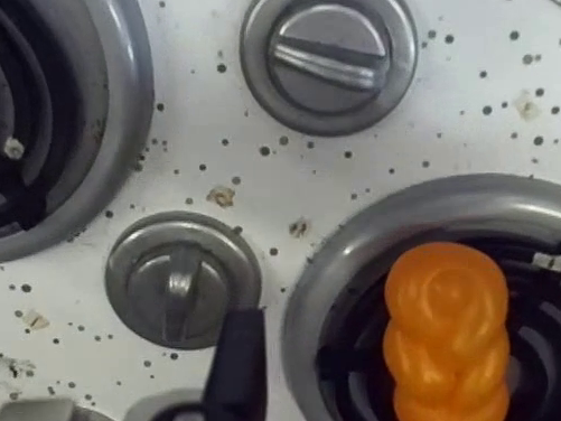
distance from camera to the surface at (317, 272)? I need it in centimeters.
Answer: around 28.2 cm
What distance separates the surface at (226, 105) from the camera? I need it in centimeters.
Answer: around 26.8 cm
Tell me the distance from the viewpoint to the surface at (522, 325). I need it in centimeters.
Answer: around 27.1 cm
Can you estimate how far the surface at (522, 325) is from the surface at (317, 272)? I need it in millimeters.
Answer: around 72 mm
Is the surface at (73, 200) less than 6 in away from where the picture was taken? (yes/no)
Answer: no
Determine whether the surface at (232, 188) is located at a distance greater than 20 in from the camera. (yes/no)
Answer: no
